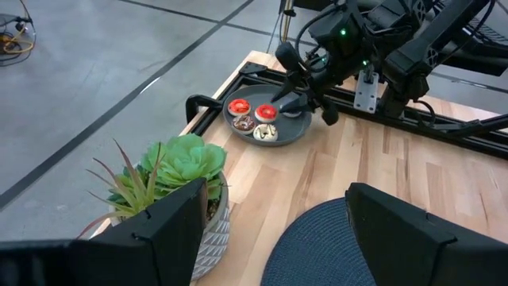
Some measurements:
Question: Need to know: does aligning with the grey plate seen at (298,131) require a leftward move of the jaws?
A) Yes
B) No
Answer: B)

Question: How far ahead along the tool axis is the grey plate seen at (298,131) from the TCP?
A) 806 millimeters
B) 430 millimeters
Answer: B)

